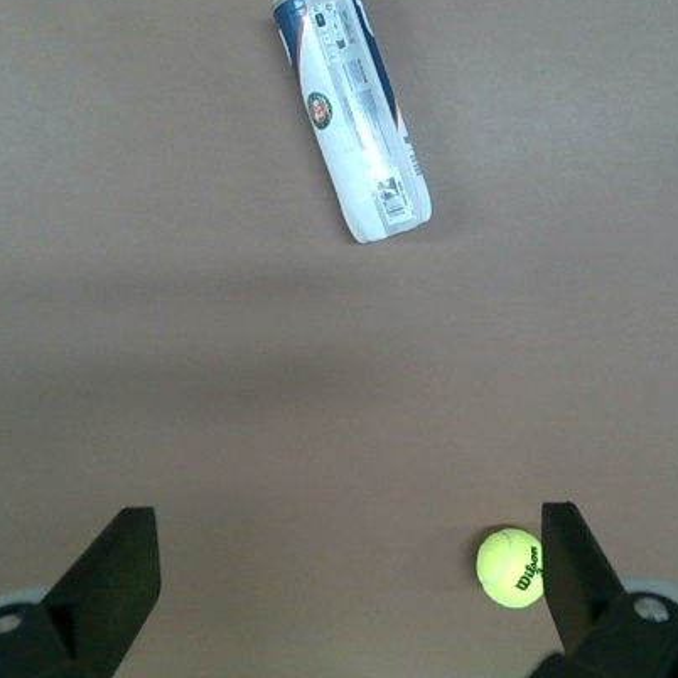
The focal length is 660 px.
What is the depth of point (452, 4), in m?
0.573
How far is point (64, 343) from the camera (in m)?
0.627
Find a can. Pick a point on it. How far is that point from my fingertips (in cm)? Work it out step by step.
Where the fingertips would meet: pixel (350, 513), depth ≈ 16.4 cm
Can: pixel (324, 27), depth ≈ 51.1 cm
Forward = object depth − fingertip depth = 51.1 − 16.4 = 34.7 cm
Right of the fingertips ≈ -4.3 cm
Down from the fingertips ≈ -25.5 cm
Distance = √(forward² + right² + down²) = √(34.7² + (-4.3)² + (-25.5)²) = 43.3 cm
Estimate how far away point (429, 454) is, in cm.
63.5
